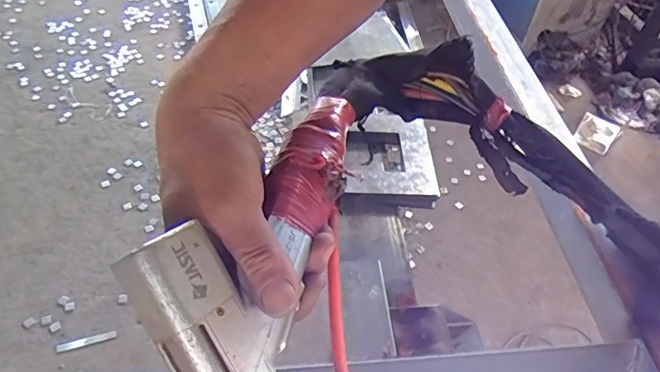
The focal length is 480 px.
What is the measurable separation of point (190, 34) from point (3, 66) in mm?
693

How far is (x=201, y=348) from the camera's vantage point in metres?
0.225

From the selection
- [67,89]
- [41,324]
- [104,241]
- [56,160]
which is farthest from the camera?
[67,89]

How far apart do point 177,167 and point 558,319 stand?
1.288 metres

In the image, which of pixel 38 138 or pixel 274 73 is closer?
pixel 274 73

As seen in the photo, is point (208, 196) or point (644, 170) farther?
point (644, 170)

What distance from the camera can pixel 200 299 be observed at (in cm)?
23.1

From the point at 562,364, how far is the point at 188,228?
0.283 metres

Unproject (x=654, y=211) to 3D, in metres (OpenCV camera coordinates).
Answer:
(1.099, 0.088, 1.602)

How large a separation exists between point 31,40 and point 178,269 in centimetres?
204.0

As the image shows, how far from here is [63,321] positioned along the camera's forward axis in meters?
1.223

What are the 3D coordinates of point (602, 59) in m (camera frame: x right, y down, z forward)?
(1.156, -0.535, 2.007)

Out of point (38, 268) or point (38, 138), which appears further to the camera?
point (38, 138)

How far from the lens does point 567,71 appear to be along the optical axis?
1.955 m

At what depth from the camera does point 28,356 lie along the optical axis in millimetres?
1151

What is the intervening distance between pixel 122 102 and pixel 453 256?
1.233 m

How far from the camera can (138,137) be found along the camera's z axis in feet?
5.276

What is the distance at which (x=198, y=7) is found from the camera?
2.148m

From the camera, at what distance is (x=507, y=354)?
35.1cm

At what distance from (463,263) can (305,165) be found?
3.903 feet

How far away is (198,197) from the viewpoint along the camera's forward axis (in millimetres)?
248

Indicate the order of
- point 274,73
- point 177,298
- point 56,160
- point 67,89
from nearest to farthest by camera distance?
point 177,298 → point 274,73 → point 56,160 → point 67,89

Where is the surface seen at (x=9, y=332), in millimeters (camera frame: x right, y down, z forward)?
(-760, 347, 1178)
